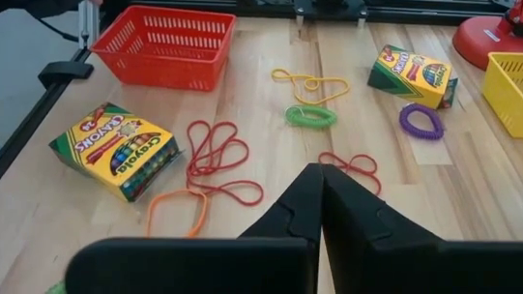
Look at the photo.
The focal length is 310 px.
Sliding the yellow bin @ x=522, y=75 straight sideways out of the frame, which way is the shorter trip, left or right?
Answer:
Right
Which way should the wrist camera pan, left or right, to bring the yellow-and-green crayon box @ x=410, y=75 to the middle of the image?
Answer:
Right
